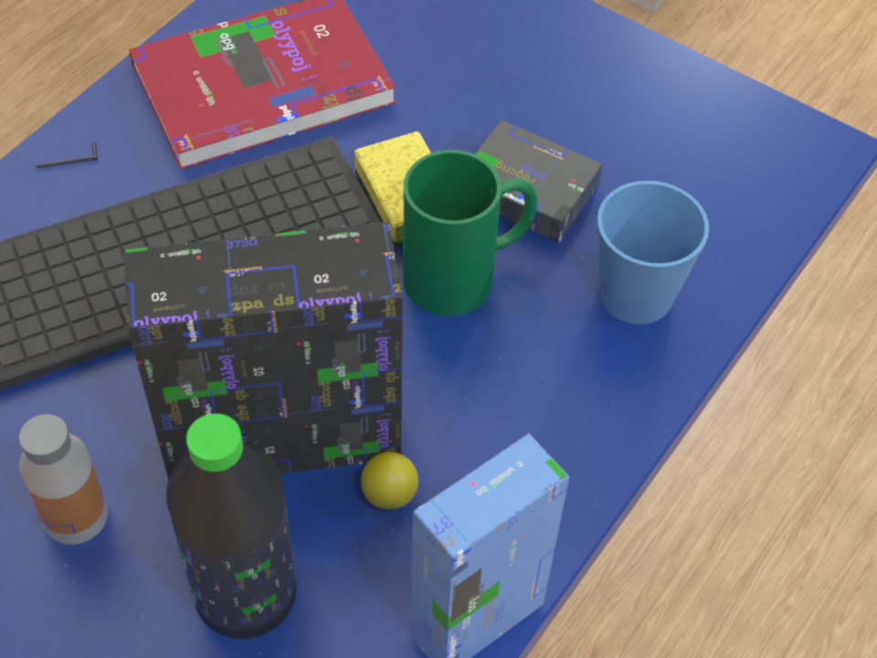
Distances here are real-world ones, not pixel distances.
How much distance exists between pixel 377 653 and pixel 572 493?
182mm

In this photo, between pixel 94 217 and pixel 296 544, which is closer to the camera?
pixel 296 544

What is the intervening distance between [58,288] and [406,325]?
26.7 cm

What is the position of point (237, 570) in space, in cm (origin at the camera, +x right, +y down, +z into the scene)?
(-12.2, 14.6, 84.6)

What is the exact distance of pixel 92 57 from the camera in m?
2.146

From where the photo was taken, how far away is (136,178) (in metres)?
1.160

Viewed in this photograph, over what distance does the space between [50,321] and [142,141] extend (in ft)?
0.673

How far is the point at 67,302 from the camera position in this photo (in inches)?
41.97

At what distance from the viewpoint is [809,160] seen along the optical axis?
1191mm

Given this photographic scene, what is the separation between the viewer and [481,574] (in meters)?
0.824

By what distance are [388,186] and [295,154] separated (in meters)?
0.089

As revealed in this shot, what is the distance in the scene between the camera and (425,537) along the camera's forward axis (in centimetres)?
79.6

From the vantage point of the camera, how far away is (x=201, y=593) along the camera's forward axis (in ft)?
2.911

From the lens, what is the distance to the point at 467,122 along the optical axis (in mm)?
1206

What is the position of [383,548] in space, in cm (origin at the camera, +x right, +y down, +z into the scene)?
(-3.8, 15.2, 97.1)

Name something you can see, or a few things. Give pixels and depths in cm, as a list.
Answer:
- hex key (71, 160): 116.6 cm
- box (273, 342): 86.9 cm

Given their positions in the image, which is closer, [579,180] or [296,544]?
[296,544]

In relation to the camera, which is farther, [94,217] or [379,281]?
[94,217]
